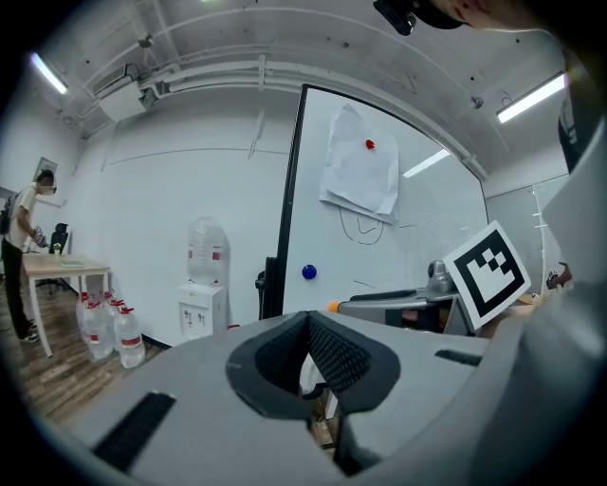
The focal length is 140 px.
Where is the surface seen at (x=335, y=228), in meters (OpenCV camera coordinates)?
(0.066, -0.030, 0.307)

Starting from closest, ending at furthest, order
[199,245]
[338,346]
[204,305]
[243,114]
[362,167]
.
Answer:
[338,346] < [362,167] < [204,305] < [199,245] < [243,114]

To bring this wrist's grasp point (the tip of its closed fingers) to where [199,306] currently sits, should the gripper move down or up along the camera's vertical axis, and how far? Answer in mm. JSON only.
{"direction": "down", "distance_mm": 382}

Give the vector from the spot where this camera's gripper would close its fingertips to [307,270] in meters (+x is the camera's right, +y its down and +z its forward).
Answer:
(-0.002, 0.002, 0.168)

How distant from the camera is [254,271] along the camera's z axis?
1136 millimetres

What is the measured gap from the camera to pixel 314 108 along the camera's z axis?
0.328 meters

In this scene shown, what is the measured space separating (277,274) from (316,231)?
120mm

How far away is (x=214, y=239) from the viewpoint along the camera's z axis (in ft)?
3.129

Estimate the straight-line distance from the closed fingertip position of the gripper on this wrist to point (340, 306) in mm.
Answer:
72

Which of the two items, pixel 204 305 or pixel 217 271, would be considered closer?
pixel 204 305

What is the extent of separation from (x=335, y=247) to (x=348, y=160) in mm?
222

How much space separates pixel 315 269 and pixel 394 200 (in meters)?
0.262

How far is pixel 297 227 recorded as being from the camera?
29.3 centimetres

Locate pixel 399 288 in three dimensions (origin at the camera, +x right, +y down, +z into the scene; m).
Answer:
(0.248, 0.120, 0.326)

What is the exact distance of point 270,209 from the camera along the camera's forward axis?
1.210 m

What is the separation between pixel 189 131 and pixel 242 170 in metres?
0.987

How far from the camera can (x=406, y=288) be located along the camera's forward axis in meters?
0.330

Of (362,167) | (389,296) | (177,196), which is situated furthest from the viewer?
(177,196)

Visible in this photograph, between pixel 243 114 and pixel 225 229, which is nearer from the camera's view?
pixel 225 229

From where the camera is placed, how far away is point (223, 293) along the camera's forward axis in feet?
3.283

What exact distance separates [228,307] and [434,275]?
1339 millimetres

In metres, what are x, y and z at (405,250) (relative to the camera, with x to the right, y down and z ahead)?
(0.269, 0.021, 0.338)

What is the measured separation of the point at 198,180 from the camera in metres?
1.129

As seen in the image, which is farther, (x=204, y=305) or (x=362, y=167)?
(x=204, y=305)

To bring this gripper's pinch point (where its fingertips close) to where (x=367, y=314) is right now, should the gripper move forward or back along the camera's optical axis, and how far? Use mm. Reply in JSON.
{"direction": "forward", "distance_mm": 27}

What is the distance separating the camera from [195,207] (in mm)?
1104

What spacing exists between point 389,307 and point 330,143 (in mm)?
368
